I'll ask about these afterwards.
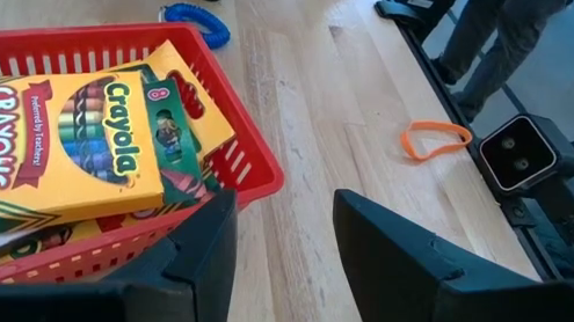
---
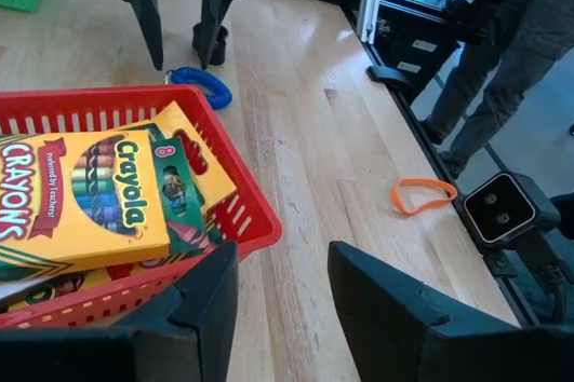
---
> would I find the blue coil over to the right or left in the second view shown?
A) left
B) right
A)
